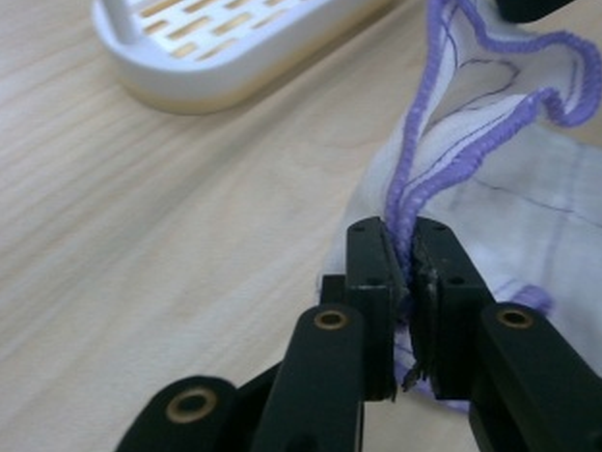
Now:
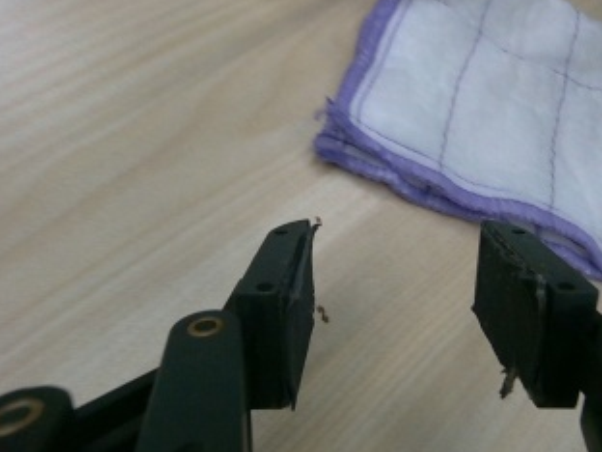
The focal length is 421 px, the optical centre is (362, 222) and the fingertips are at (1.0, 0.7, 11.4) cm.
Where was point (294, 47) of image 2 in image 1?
[227, 194]
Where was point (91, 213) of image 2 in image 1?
out of view
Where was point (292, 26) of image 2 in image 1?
[222, 168]
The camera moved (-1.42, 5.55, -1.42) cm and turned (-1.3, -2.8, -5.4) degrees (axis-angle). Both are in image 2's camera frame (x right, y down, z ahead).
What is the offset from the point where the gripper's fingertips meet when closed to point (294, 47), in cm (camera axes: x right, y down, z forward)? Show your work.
Same point in image 1: (227, 194)
Lens distortion: small
With the camera's turn undone = (227, 194) rotated by (1.3, 2.8, 5.4) degrees = (253, 173)
Shift in y = 173 − 47 = 126 px
Pixels from centre = 173 − 222 = -49 px
Depth = (focal length × move down − pixels from centre × move ahead) ÷ shift = (421 × 5.55 − (-49) × (-1.42)) ÷ 126 = (2336.55 − 69.58) ÷ 126 = 2266.97 ÷ 126 = 18.0 cm
Right of the camera = (x − centre x) × depth ÷ focal length = (294 − 362) × 18.0 ÷ 421 = -2.9 cm
Down from the camera = (y − centre y) × depth ÷ focal length = (47 − 222) × 18.0 ÷ 421 = -7.5 cm
From the fingertips = (right, down, depth) − fingertips = (-2.9, -7.5, 18.0) − (1.0, 0.7, 11.4) = (-3.9, -8.2, 6.6) cm
Would closing now pinch that exact spot? no
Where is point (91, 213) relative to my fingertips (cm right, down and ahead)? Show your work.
Same point in image 1: out of view, so can't triangulate
Depth ≈ 13.4 cm
Right of the camera = (x − centre x) × depth ÷ focal length = (91 − 362) × 13.4 ÷ 421 = -8.6 cm
Down from the camera = (y − centre y) × depth ÷ focal length = (213 − 222) × 13.4 ÷ 421 = -0.3 cm
From the fingertips = (right, down, depth) − fingertips = (-8.6, -0.3, 13.4) − (1.0, 0.7, 11.4) = (-9.6, -1.0, 2.0) cm
Would closing now pinch that exact spot? no
